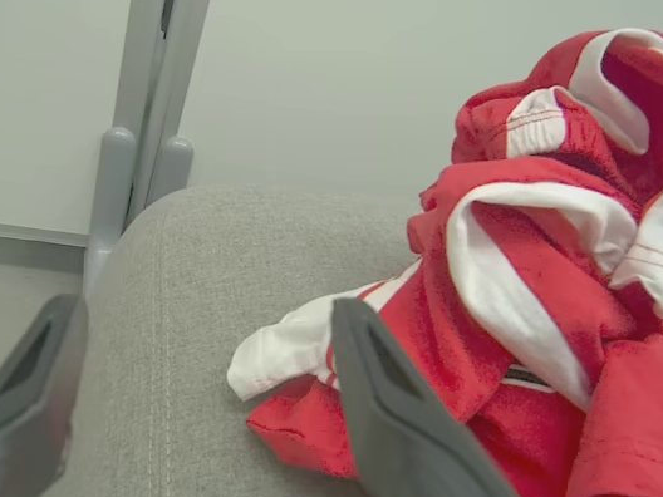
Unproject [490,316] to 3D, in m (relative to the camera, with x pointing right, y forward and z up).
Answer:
(0.049, 0.215, -0.022)

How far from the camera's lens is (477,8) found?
698 mm

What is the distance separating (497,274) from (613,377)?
0.145 feet

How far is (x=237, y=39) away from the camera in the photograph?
64.9 centimetres

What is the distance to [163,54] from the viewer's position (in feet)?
2.106

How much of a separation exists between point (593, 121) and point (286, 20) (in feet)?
1.460

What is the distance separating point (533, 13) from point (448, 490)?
0.725 metres

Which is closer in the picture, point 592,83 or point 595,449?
point 595,449

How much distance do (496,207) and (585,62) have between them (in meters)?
0.089

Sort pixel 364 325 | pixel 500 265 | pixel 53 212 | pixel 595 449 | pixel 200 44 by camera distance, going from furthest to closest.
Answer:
1. pixel 53 212
2. pixel 200 44
3. pixel 500 265
4. pixel 595 449
5. pixel 364 325

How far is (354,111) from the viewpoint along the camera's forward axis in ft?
2.411

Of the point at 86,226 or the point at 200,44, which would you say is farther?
the point at 86,226

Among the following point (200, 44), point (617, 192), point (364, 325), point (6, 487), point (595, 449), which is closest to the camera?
point (6, 487)

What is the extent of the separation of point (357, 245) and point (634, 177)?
15.6 centimetres

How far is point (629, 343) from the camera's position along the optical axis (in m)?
0.219

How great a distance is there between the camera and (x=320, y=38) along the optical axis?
0.674m

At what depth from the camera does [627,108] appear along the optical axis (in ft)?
0.895

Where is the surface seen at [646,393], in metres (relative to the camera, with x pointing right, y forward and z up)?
(0.089, 0.202, -0.042)

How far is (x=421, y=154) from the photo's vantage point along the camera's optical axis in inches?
31.14

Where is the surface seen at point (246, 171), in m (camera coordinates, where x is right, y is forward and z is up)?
(-0.102, 0.746, 0.093)

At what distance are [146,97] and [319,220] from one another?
0.350 m

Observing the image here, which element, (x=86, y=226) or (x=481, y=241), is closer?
(x=481, y=241)

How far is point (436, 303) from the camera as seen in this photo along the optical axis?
0.228 metres
